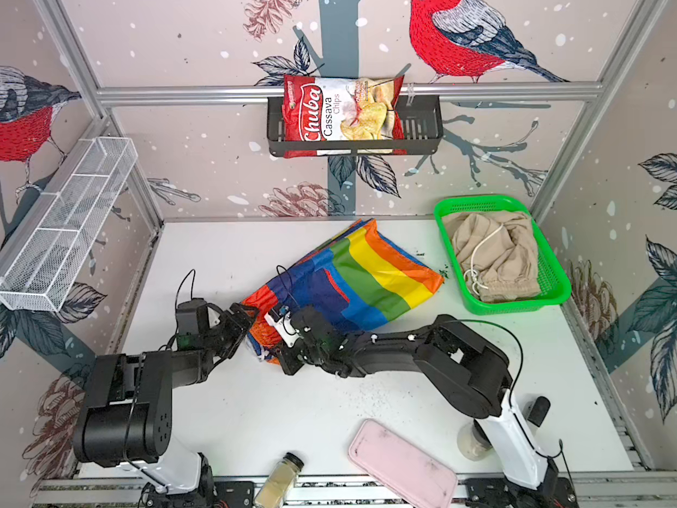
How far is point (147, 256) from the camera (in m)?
1.23
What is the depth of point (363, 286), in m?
1.06
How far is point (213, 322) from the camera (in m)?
0.88
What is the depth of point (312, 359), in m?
0.82
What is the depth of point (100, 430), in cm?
45.2
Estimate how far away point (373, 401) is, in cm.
87.6
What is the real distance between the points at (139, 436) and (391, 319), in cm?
65.8
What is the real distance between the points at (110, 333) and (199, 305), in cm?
42.3
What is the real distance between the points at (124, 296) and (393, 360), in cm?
82.5
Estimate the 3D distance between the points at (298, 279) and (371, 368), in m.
0.36
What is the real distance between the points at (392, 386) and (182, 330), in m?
0.47
